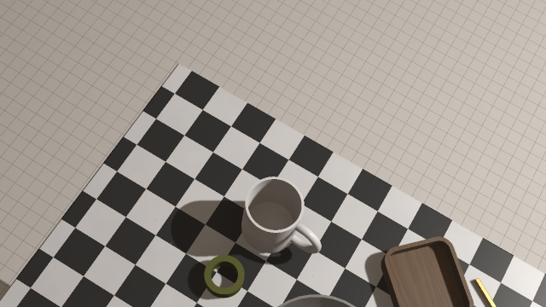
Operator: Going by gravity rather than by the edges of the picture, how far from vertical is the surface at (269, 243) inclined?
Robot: Approximately 0 degrees.
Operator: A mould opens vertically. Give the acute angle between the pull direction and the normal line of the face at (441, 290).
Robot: Approximately 0 degrees.
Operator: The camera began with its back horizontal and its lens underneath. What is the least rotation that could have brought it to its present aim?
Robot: Approximately 24 degrees.
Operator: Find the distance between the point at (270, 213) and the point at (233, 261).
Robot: Approximately 8.1 centimetres.
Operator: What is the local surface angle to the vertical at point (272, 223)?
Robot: Approximately 90 degrees.
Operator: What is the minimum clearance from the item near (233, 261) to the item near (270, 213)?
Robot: Approximately 2.8 centimetres.
